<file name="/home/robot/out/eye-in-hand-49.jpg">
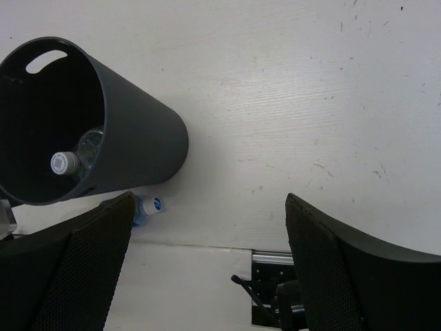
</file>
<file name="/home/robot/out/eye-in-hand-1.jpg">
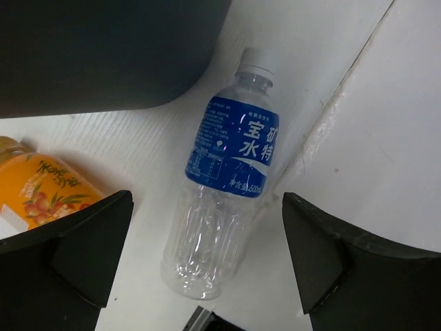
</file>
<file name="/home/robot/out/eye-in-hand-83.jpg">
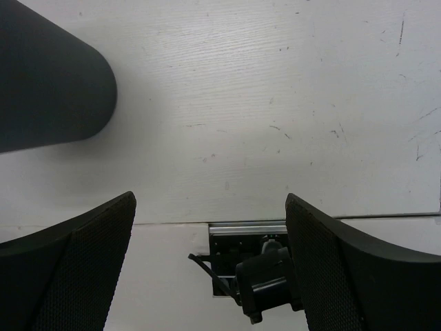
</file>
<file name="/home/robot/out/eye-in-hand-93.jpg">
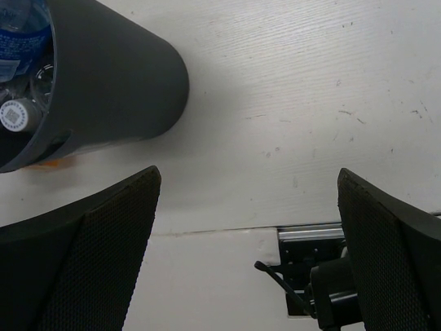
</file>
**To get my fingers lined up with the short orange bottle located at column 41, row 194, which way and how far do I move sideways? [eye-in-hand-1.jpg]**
left 12.3 cm

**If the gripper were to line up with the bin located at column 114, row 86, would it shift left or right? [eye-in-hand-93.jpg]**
left

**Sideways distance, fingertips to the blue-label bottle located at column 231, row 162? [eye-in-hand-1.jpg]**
right 1.7 cm

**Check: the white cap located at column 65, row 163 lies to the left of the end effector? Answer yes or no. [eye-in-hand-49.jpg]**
yes

